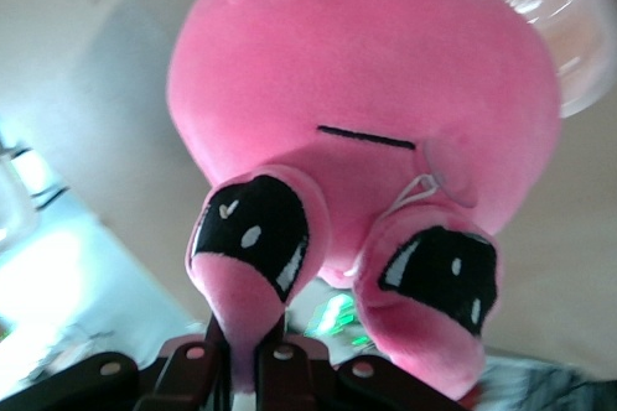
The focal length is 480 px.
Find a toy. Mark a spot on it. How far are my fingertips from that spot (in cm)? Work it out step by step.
Where the fingertips would meet: at (255, 318), depth ≈ 16.4 cm
Toy: at (364, 102), depth ≈ 16.2 cm
Forward = object depth − fingertip depth = 16.2 − 16.4 = -0.2 cm
Right of the fingertips ≈ 3.7 cm
Down from the fingertips ≈ -7.4 cm
Straight-line distance = √(forward² + right² + down²) = √((-0.2)² + 3.7² + (-7.4)²) = 8.3 cm
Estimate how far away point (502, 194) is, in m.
0.171
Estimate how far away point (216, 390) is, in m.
0.114
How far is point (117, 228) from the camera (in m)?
1.383
